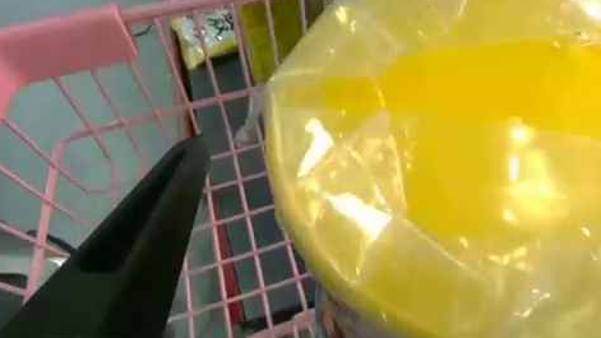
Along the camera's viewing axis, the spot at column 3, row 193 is 42.7 inches out.
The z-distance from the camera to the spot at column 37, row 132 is 46.4 inches.
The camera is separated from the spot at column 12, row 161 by 44.7 inches.
